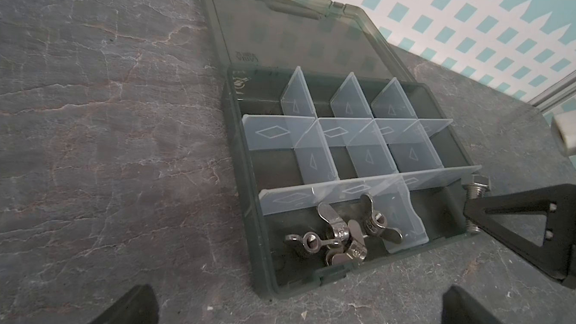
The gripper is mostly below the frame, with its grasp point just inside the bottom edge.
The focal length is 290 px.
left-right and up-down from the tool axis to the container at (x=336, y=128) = 0.047 m right and 0.035 m down
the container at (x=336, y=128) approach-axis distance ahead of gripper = 0.209 m
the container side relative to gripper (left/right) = right
